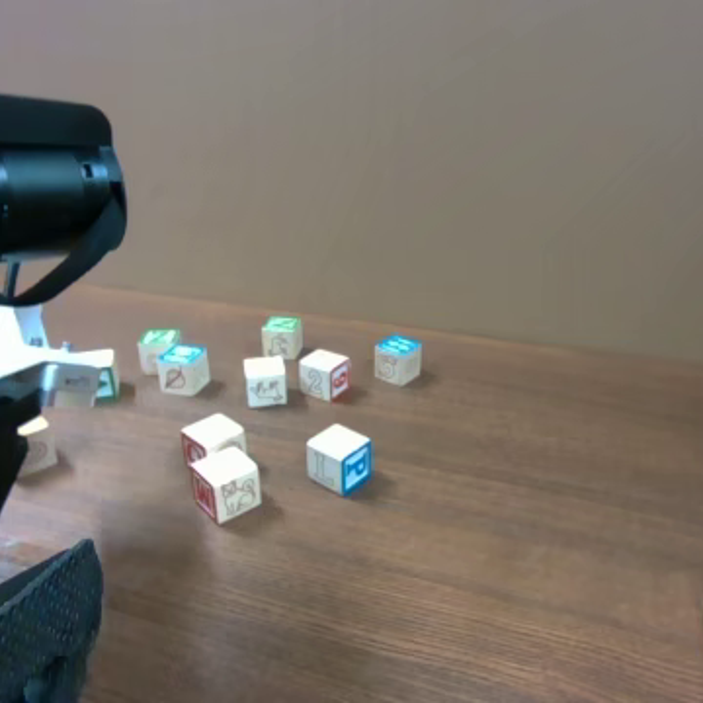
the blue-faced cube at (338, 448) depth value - 40 centimeters
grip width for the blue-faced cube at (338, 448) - 5 centimeters
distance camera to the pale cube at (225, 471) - 37 centimeters
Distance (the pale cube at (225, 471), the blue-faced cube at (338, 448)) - 7 centimeters
